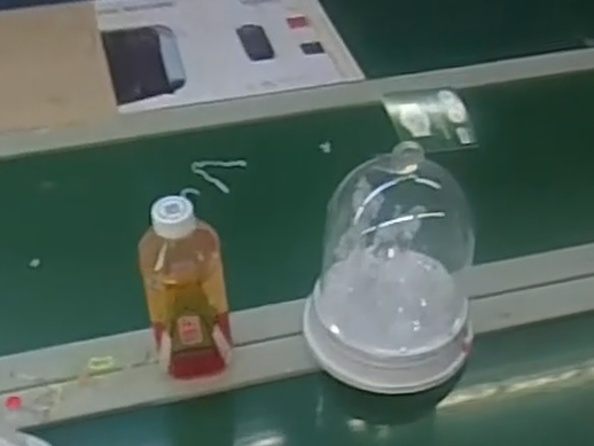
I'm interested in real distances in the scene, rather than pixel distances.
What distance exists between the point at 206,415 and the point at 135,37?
564 mm

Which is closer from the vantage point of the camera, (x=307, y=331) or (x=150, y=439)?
(x=307, y=331)

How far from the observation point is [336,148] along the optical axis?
39.82 inches

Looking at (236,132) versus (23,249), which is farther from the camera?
(236,132)

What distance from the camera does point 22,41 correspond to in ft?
3.753

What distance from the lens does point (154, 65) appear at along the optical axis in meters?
1.111

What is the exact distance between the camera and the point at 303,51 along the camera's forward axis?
114.8cm

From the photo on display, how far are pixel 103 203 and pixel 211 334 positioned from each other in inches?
10.12

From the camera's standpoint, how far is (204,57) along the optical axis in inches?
44.36

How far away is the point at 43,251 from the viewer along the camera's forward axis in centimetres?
85.6

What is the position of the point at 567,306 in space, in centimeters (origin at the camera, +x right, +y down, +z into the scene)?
(26.6, 8.3, 81.7)

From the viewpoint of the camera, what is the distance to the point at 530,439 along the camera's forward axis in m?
0.719

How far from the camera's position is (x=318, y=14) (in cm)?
123.0

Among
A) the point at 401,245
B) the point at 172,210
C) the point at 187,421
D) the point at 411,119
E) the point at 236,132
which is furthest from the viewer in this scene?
the point at 236,132

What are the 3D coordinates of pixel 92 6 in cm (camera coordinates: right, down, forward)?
(-29.7, -31.4, 121.9)

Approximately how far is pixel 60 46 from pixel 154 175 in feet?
1.098

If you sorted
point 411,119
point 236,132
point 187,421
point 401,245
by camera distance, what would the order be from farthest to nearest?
1. point 236,132
2. point 187,421
3. point 401,245
4. point 411,119

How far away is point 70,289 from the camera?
856 mm

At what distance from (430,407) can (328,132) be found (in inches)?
13.87

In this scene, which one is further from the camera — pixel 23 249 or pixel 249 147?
pixel 249 147

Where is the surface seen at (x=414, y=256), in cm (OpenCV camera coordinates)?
(10.9, 3.1, 77.2)

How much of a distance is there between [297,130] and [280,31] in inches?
10.41

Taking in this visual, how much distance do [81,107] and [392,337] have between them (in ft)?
1.766
